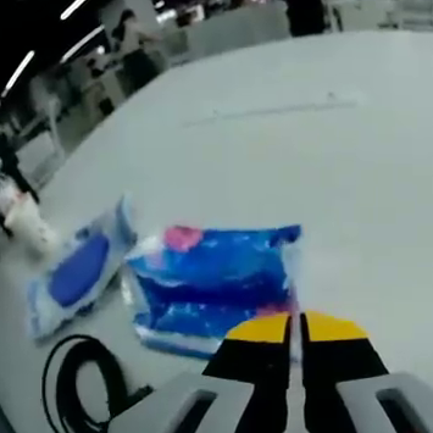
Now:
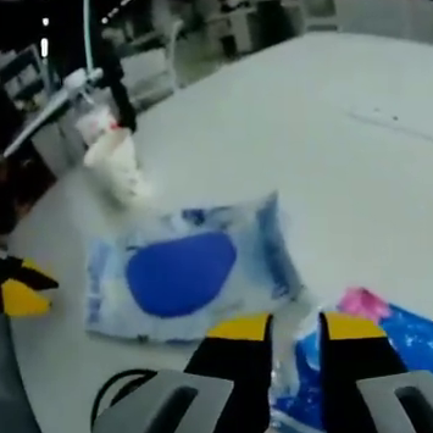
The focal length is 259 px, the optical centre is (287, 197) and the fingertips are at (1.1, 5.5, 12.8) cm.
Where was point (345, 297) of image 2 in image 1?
[171, 236]
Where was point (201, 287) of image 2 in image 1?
[91, 272]
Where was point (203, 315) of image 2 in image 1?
[94, 289]
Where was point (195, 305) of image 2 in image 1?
[89, 285]
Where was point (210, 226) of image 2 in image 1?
[92, 234]
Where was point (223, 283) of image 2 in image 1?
[103, 264]
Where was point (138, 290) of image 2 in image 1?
[58, 296]
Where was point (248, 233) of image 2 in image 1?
[112, 226]
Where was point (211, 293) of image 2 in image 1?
[97, 273]
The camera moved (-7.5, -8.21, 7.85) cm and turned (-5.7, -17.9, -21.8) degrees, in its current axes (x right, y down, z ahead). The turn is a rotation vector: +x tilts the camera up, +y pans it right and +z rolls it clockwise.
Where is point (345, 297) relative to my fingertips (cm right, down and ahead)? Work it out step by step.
In image 1: (171, 236)
Lens distortion: large, but it mostly cancels out here
With the camera's turn undone = (171, 236) rotated by (5.7, 17.9, 21.8) degrees = (256, 181)
Shift in y = 181 - 297 = -116 px
Pixels from centre = 181 - 197 = -16 px
Depth = (focal length × move down - pixels from centre × move ahead) / shift = (259 × (-8.21) - (-16) × 7.85) / (-116) = (-2126.39 - (-125.6)) / (-116) = -2000.79 / (-116) = 17.2 cm
Right of the camera ≈ 4.2 cm
Down from the camera ≈ 7.1 cm
Offset = (right, down, depth) - fingertips = (4.2, 7.1, 17.2) - (1.1, 5.5, 12.8) = (3.1, 1.6, 4.4) cm
Would the fingertips close on that exact spot? no
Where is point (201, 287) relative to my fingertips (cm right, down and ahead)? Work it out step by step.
In image 1: (91, 272)
Lens distortion: too large to triangulate
Estimated depth ≈ 18.2 cm
Right of the camera ≈ -6.5 cm
Down from the camera ≈ 6.9 cm
Offset = (right, down, depth) - fingertips = (-6.5, 6.9, 18.2) - (1.1, 5.5, 12.8) = (-7.6, 1.4, 5.4) cm
Would the fingertips close on that exact spot? no
